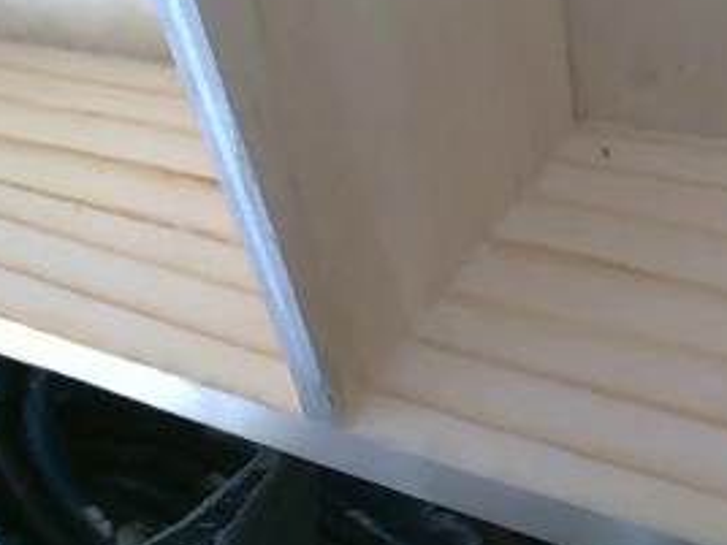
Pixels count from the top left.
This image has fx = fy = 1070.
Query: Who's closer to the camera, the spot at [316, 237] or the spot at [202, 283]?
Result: the spot at [316, 237]
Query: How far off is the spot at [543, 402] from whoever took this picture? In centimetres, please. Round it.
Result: ~8 cm
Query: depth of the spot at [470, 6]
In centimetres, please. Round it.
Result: ~9 cm
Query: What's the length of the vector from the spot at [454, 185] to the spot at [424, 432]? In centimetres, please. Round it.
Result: ~2 cm
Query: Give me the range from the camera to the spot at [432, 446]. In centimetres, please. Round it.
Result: ~8 cm
